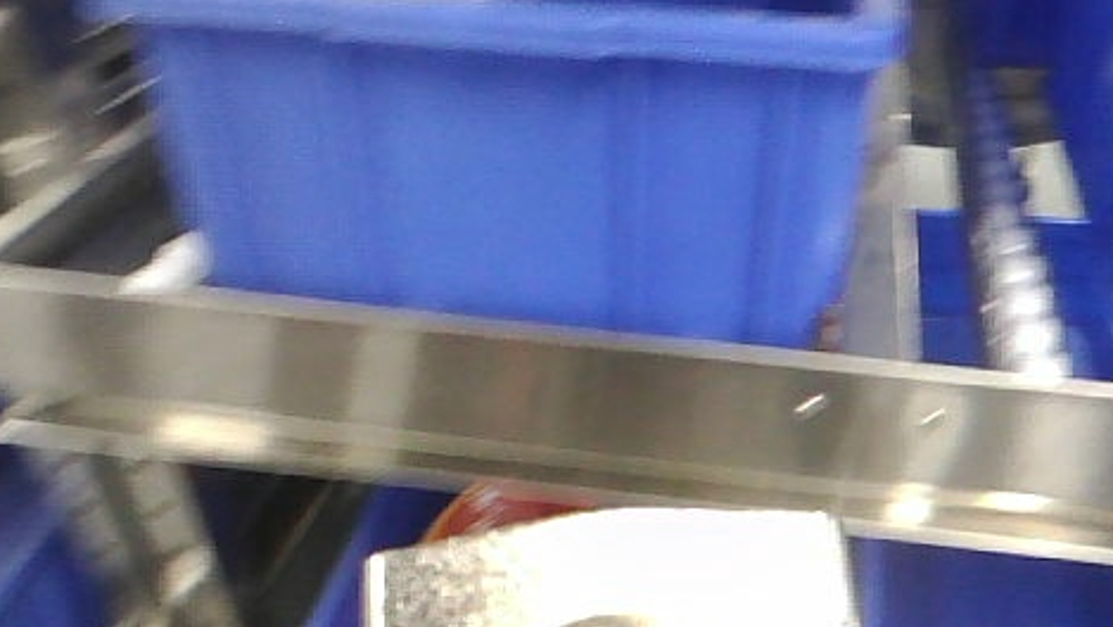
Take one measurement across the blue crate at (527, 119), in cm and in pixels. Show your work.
Physical size ≈ 32.7 cm
Opposite edges: (162, 119), (867, 119)
Size in pixels = 867 - 162 = 705 px
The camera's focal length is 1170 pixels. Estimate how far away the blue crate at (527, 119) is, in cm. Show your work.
Distance = focal length * physical size / size in pixels = 1170 * 32.7 / 705 = 54.3 cm
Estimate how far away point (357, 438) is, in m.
0.63
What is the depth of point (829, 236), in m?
0.55
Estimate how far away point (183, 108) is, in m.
0.55
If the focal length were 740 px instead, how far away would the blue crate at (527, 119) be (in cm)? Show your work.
Distance = focal length * physical size / size in pixels = 740 * 32.7 / 705 = 34.3 cm
